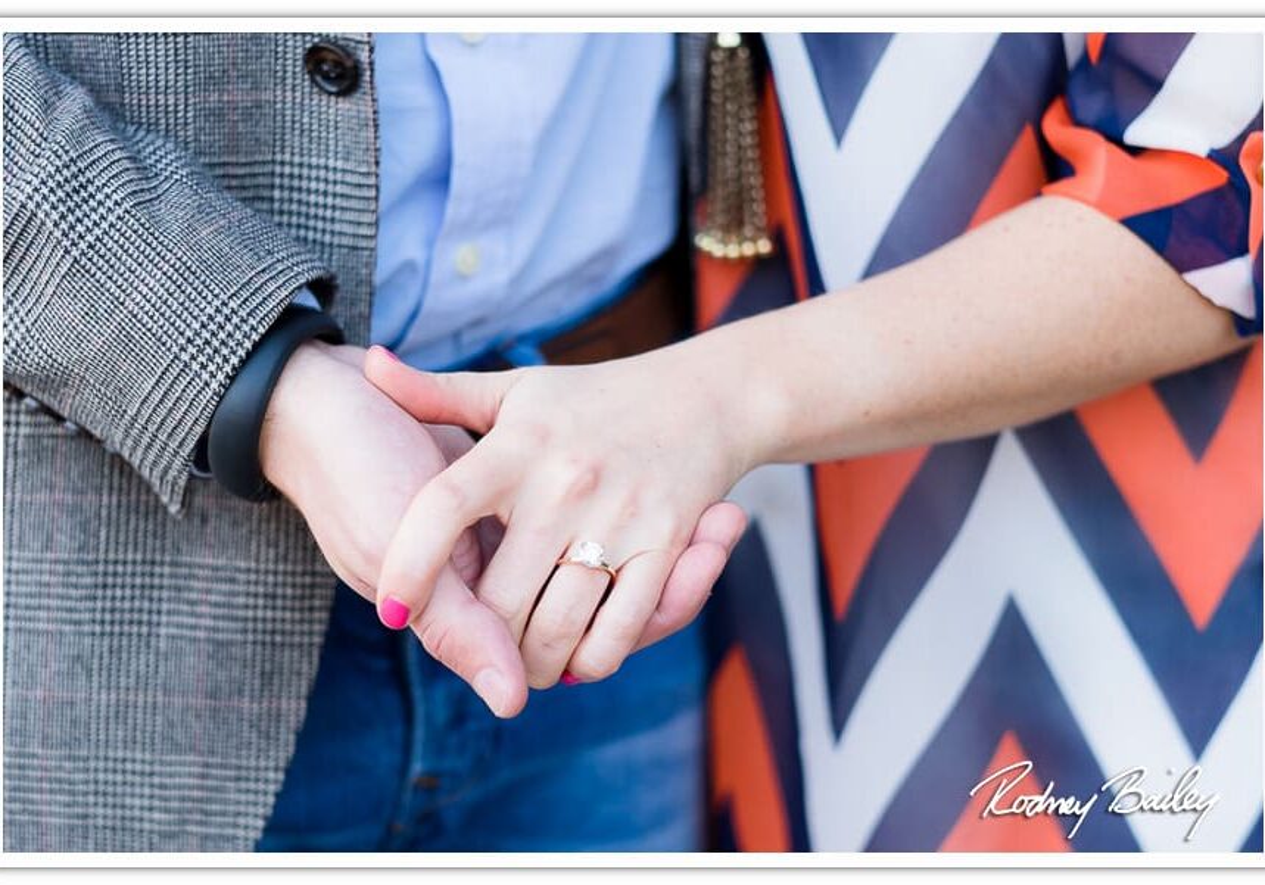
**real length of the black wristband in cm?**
about 6.8 cm

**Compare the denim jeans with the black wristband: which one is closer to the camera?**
the black wristband

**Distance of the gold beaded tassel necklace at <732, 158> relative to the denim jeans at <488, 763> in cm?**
about 28.1 cm

